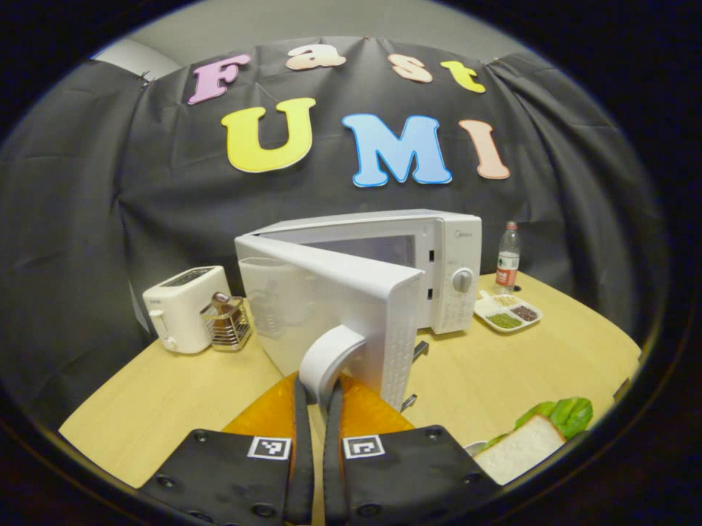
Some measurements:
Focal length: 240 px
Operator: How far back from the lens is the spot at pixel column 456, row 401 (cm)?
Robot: Approximately 27.0 centimeters
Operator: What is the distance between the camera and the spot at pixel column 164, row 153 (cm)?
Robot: Approximately 57.5 centimeters
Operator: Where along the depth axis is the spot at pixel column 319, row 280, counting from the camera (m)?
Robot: Approximately 0.147 meters
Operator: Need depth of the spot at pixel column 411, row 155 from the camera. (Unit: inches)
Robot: Approximately 28.4 inches
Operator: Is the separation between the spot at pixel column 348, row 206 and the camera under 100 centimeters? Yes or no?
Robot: Yes
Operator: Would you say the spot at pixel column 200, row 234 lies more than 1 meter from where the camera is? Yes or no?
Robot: No
